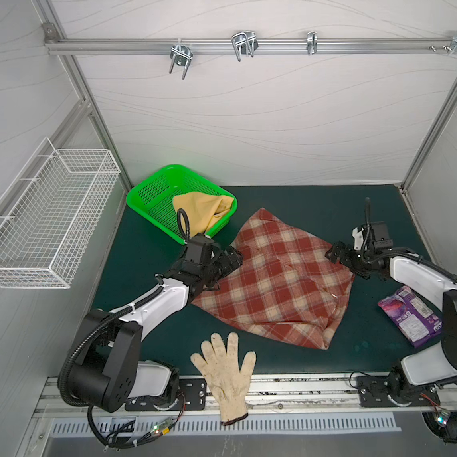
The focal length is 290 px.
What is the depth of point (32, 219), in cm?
69.1
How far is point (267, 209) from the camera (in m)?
1.136
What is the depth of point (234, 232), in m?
1.081
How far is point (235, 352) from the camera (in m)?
0.813
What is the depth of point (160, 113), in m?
1.011
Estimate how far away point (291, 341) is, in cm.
81.5
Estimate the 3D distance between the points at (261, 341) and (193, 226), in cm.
44.0
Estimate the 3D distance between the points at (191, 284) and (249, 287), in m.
0.343
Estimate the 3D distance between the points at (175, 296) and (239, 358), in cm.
33.7
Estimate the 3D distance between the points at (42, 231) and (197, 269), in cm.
38.1
